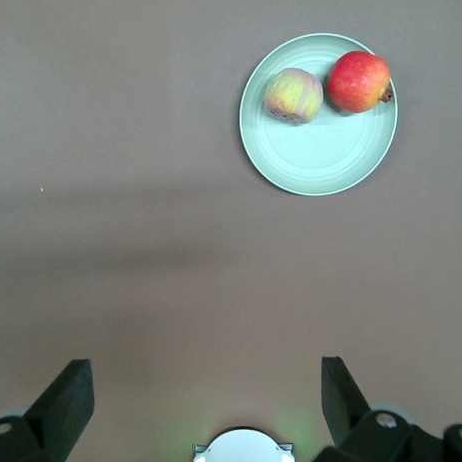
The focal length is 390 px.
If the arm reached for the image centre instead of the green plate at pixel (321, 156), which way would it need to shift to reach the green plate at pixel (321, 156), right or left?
right
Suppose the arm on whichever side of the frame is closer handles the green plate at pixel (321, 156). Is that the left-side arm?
no
